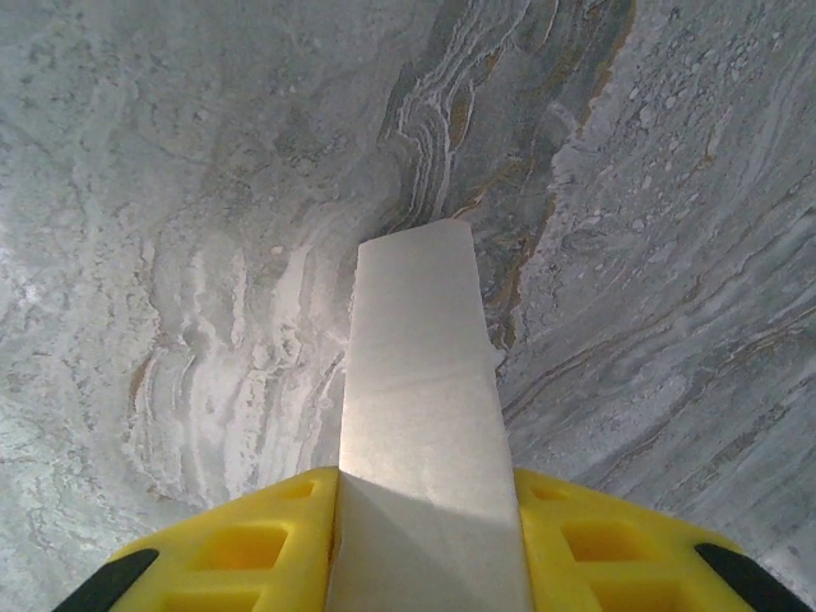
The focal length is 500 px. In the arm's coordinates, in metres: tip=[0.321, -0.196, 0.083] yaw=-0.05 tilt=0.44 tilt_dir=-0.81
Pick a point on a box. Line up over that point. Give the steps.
Box: pixel (418, 370)
Spot straight below the gripper: (341, 273)
Gap right in the picture ≈ 0.005 m
Gap up in the picture ≈ 0.015 m (as if seen from straight overhead; perspective puts the point's pixel below the landing spot)
Picture right, in the arm's axes = (cos(yaw), sin(yaw)) = (cos(-0.05), sin(-0.05)) = (0.999, -0.050)
Picture up, in the arm's axes = (-sin(yaw), cos(yaw)) = (0.050, 0.999)
Move = gap right × picture right + gap up × picture up = 0.005 × (0.999, -0.050) + 0.015 × (0.050, 0.999) = (0.006, 0.015) m
Goal = tip + move = (0.321, -0.196) + (0.006, 0.015) = (0.327, -0.181) m
Length of the move = √(0.006² + 0.015²) = 0.016 m
Lined up before the move (within 0.02 m)? 0.016 < 0.02, so yes
